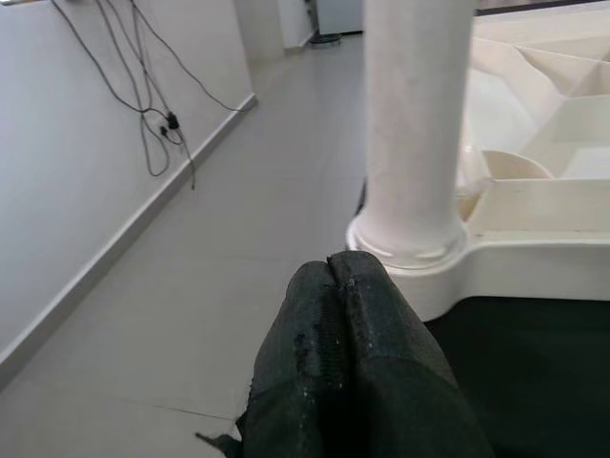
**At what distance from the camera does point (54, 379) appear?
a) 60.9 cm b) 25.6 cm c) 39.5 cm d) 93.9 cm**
d

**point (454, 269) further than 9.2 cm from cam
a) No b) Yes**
b

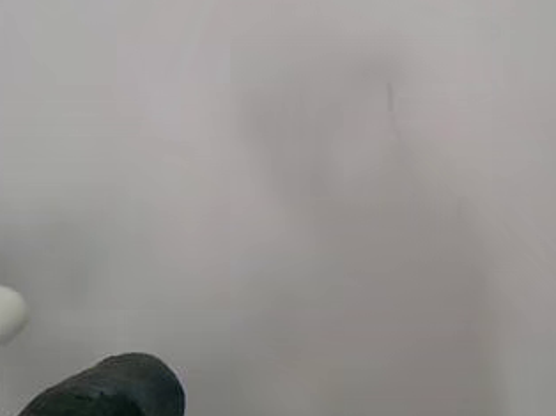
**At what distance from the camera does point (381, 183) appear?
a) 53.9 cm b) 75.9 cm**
a

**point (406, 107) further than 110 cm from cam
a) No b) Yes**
a

